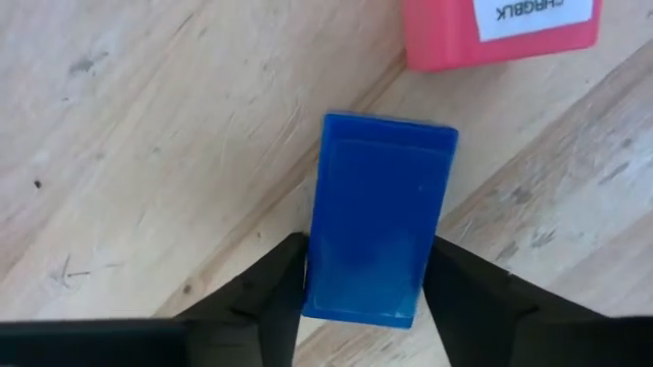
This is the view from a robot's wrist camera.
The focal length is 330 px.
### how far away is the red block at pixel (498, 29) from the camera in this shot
6.9cm

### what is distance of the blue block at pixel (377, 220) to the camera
8.8cm

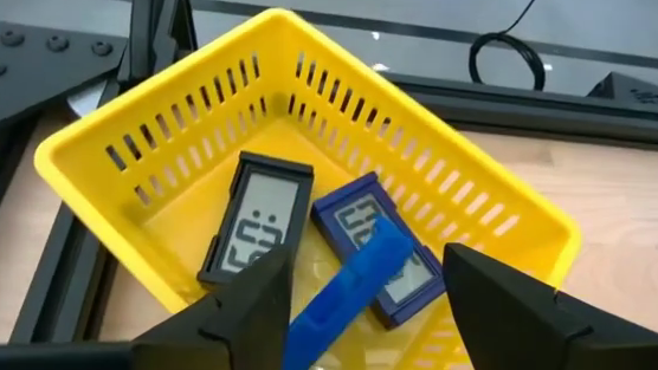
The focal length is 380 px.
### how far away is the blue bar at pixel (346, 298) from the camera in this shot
12.3cm

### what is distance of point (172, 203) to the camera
17.3cm

